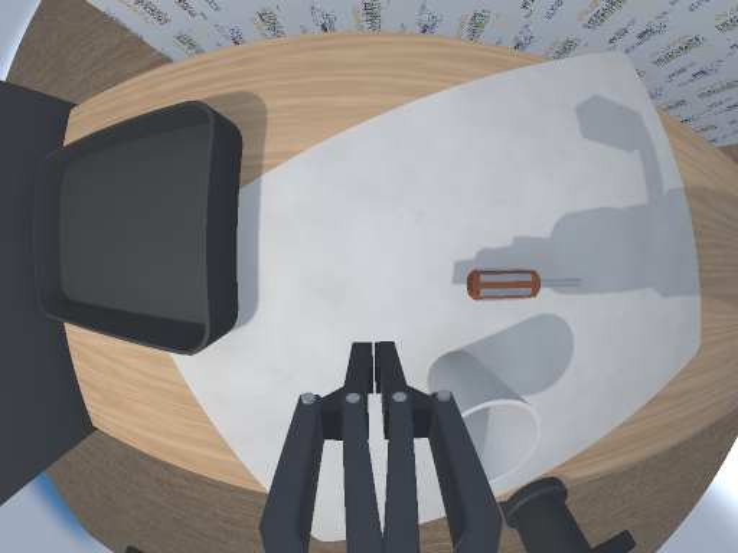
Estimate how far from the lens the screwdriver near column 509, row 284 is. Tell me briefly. It's 8.1 inches away.
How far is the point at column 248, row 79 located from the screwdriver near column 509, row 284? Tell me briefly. Just about 11.2 inches.
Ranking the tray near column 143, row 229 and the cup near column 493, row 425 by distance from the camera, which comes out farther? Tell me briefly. My answer is the tray.
